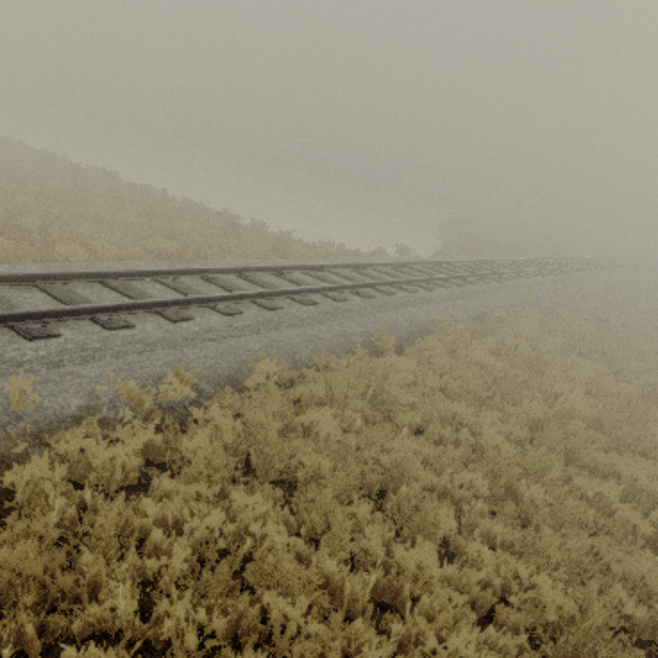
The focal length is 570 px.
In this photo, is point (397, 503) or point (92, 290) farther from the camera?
point (92, 290)

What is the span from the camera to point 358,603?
4.98 m

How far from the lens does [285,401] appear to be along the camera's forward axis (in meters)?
7.89

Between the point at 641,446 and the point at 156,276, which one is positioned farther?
the point at 156,276

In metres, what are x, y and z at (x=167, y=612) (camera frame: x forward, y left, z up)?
(4.23, 1.29, -2.25)

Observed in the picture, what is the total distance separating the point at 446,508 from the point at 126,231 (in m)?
13.8

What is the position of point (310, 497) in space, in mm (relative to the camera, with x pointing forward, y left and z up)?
(6164, 220, -1884)

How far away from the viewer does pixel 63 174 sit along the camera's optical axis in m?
23.4

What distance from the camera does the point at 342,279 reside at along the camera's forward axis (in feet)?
51.7

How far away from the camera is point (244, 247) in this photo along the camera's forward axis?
17.8 metres

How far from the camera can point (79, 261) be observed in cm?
1212

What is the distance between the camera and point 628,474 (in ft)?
27.7

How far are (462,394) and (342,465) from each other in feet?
14.0

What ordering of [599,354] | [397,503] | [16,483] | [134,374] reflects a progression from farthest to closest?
[599,354]
[134,374]
[397,503]
[16,483]

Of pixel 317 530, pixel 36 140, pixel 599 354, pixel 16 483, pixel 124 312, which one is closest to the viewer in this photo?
pixel 16 483

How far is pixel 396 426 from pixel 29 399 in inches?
210

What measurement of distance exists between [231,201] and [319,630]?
33.3 metres

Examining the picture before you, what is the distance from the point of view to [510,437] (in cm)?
903

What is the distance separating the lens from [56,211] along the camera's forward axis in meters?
15.7

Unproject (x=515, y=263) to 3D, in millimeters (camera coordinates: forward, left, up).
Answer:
(29197, -8988, 3015)
